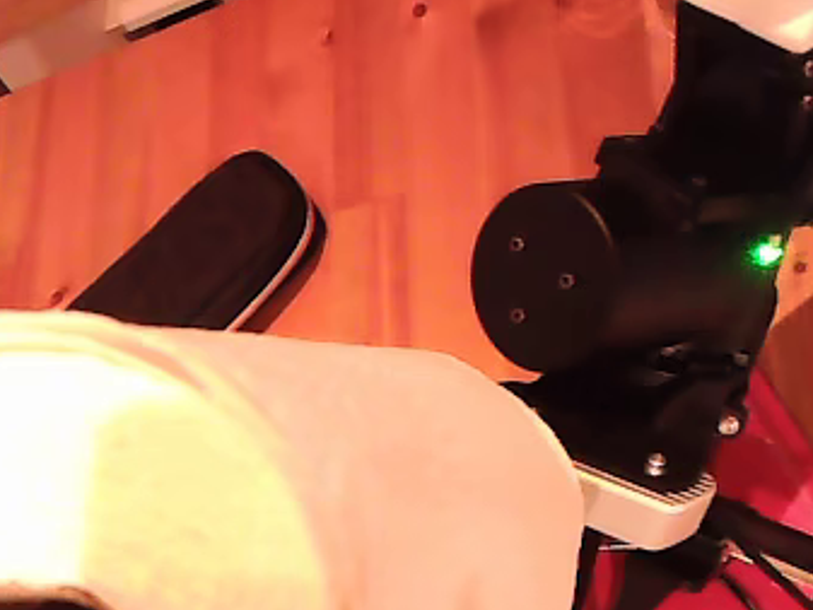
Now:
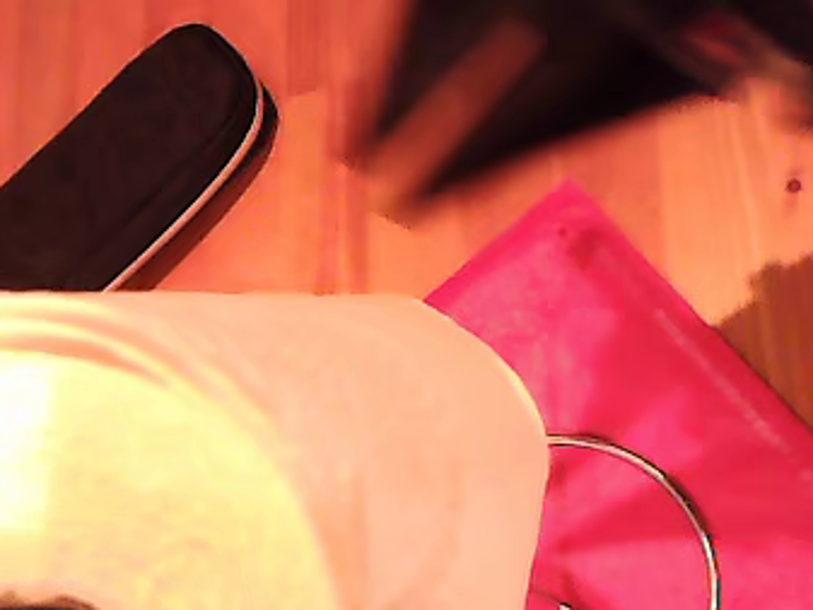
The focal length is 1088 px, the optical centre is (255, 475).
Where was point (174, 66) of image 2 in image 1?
[233, 186]
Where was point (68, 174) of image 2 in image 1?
[138, 283]
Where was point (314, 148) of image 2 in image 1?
[360, 254]
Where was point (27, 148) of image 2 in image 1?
[101, 266]
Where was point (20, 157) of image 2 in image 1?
[94, 274]
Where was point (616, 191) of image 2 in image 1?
hidden
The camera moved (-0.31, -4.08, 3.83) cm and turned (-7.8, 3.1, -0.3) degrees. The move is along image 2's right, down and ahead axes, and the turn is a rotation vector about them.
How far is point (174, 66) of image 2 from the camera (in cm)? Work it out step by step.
In image 1: (233, 186)
Lens distortion: small
With the camera's turn undone = (233, 186) rotated by (7.8, -3.1, 0.3) degrees = (173, 19)
Parallax in y = 19 - 66 = -47 px
Pixels from centre = 19 - 475 = -456 px
Depth = (focal length * move down - pixels from centre * move ahead) / parallax = (1088 * (-4.08) - (-456) * 3.83) / (-47) = (-4439.04 - (-1746.48)) / (-47) = -2692.56 / (-47) = 57.3 cm
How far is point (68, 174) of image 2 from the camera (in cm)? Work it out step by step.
In image 1: (138, 283)
Lens distortion: small
With the camera's turn undone = (138, 283) rotated by (7.8, -3.1, 0.3) degrees = (74, 123)
Parallax in y = 123 - 174 = -51 px
Pixels from centre = 123 - 475 = -352 px
Depth = (focal length * move down - pixels from centre * move ahead) / parallax = (1088 * (-4.08) - (-352) * 3.83) / (-51) = (-4439.04 - (-1348.16)) / (-51) = -3090.88 / (-51) = 60.6 cm
